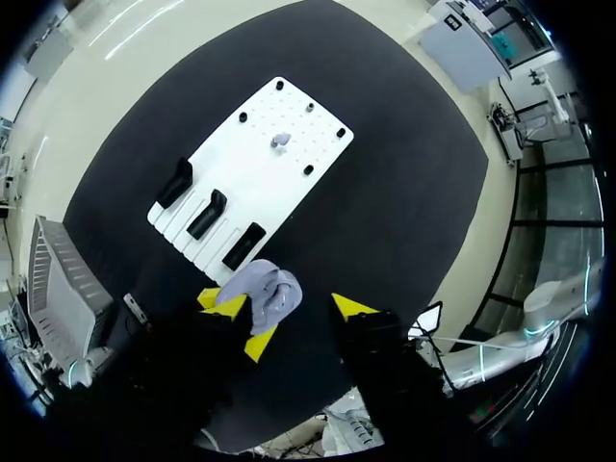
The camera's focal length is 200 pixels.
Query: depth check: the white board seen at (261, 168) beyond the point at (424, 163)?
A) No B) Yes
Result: A
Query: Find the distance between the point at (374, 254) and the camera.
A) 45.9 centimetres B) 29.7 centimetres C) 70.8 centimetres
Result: B
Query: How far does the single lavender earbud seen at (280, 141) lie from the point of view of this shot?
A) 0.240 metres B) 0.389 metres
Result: A
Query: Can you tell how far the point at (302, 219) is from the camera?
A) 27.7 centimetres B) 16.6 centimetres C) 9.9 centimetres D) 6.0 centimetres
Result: A
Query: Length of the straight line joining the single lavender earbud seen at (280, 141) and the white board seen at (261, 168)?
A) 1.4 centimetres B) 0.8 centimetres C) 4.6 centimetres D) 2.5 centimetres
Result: C
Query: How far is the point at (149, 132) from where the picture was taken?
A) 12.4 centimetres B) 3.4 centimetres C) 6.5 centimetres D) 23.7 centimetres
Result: D
